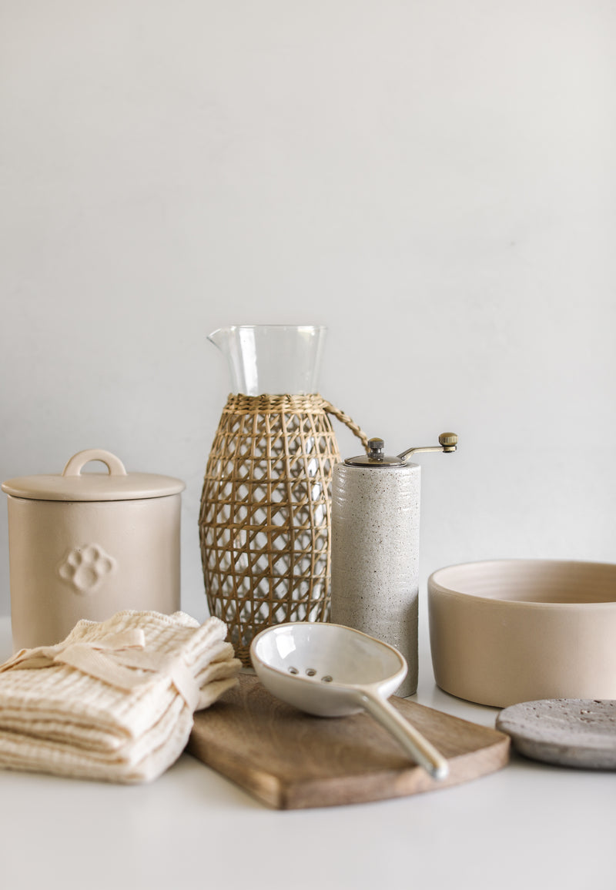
Input: Estimate the distance between the camera and the white ceramic spoon at <339, 678>. Round it. Tell me briefly.
Output: I'd say 0.93 metres.
Input: depth check: the glass carafe at <269, 485> vs the spoon handle at <406, 735>, which is farther
Tell me briefly.
Output: Looks like the glass carafe.
Input: Depth estimate for the wooden cutting board at <331, 749>, please. Round it. Tell me briefly.
Output: Looks like 0.84 metres.
Input: From the camera's point of view, how much farther is point <96, 53> than point <562, 633>? Round it. Tell me briefly.
Output: Around 0.33 metres deeper.
Input: Length of the straight line joining the glass carafe at <269, 485> and point <493, 487>? Round it. Tell me briefly.
Output: That's roughly 0.37 metres.
Input: What's the camera's distance to point <476, 627>? Round it. Tell me briefly.
Output: Roughly 0.94 metres.
Input: Is the camera closer to point <493, 487> than to the ceramic grinder at <379, 548>?
Output: No.
